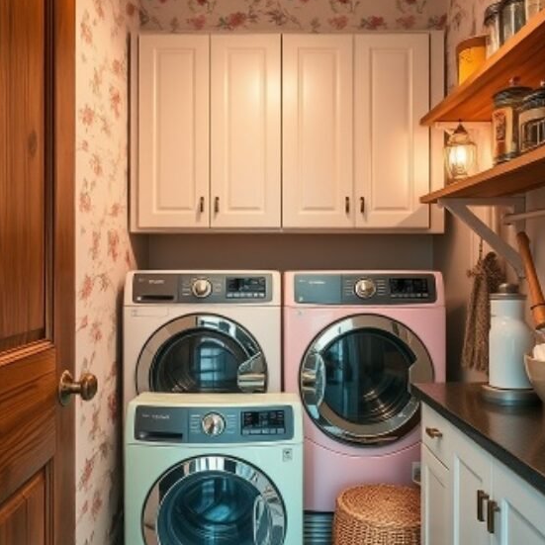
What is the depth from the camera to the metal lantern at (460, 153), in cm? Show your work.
Edges: (459, 123), (460, 179)
True span across the line of sight ≈ 19.7 cm
Span in pixels = √((460 - 459)² + (179 - 123)²) = 56 px
Focal length ≈ 600 px
Distance from the camera = focal length × true span / span in pixels = 600 × 19.7 / 56 = 211.1 cm
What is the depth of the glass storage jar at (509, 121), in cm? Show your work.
Edges: (515, 79), (497, 163)
True span across the line of sight ≈ 22.1 cm
Span in pixels = √((515 - 497)² + (163 - 79)²) = 86 px
Distance from the camera = focal length × true span / span in pixels = 600 × 22.1 / 86 = 154.2 cm
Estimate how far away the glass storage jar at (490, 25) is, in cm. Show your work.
Edges: (492, 3), (491, 54)
True span across the line of sight ≈ 14.2 cm
Span in pixels = √((492 - 491)² + (54 - 3)²) = 51 px
Distance from the camera = focal length × true span / span in pixels = 600 × 14.2 / 51 = 167.1 cm
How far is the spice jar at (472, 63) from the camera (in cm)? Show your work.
Edges: (484, 35), (456, 85)
True span across the line of sight ≈ 17.4 cm
Span in pixels = √((484 - 456)² + (85 - 35)²) = 57 px
Distance from the camera = focal length × true span / span in pixels = 600 × 17.4 / 57 = 183.2 cm
